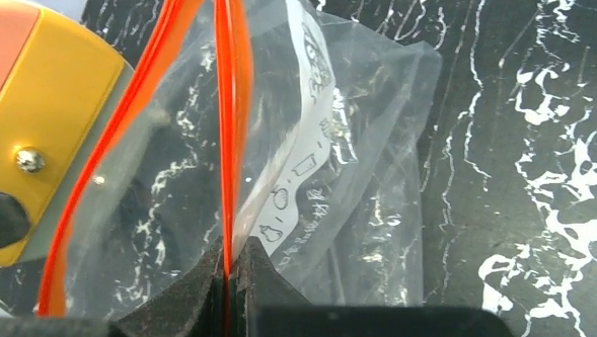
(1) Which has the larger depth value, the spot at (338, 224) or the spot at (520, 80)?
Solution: spot at (520, 80)
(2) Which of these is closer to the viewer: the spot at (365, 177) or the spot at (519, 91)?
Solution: spot at (365, 177)
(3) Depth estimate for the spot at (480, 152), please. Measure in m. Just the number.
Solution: 0.323
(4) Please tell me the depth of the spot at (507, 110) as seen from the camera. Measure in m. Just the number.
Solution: 0.324
